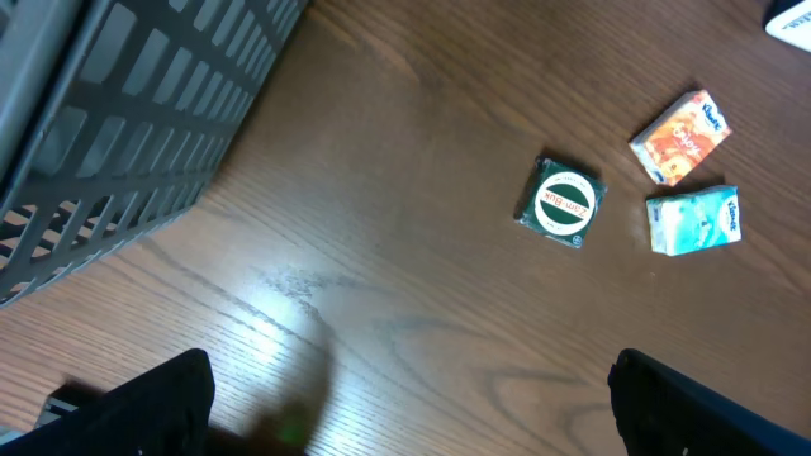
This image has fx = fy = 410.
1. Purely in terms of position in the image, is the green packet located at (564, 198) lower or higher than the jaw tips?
higher
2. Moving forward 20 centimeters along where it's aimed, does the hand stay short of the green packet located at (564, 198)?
yes
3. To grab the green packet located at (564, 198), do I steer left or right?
right
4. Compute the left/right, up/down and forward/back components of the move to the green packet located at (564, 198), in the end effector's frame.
13.7 centimeters right / 6.3 centimeters down / 26.7 centimeters forward
